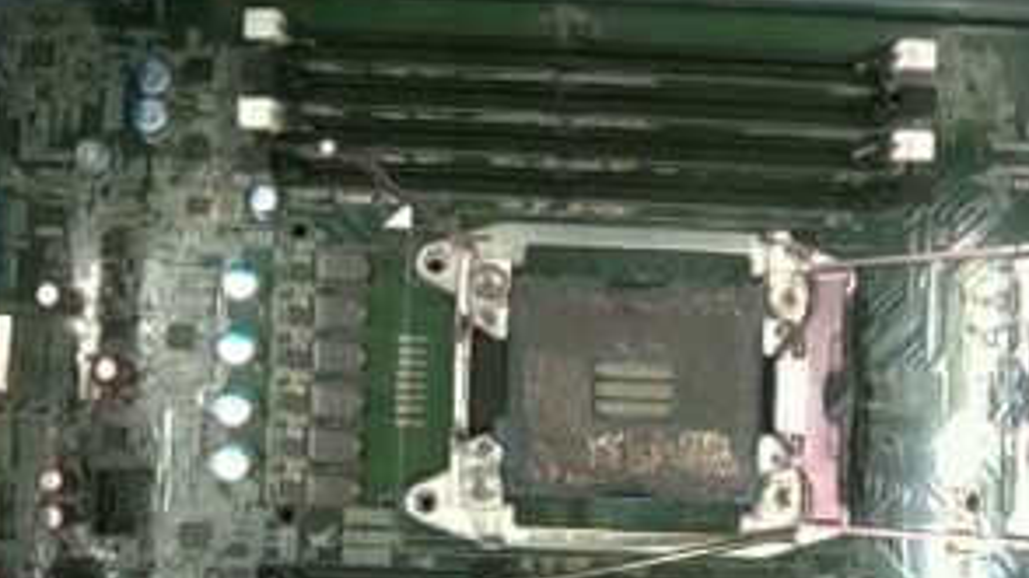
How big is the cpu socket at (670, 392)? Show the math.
True size ~ 8.7 cm
Opposite edges: (454, 383), (832, 399)
Size in the image = sqrt((832 - 454)**2 + (399 - 383)**2) = 378 px
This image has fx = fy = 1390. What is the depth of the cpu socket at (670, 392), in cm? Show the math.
Depth = focal length * true size / size in the image = 1390 * 8.7 / 378 = 32.0 cm
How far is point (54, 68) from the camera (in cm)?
32.7
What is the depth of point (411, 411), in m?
0.325
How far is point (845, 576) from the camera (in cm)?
32.6
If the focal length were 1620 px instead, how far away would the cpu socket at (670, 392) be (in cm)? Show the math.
Depth = focal length * true size / size in the image = 1620 * 8.7 / 378 = 37.3 cm
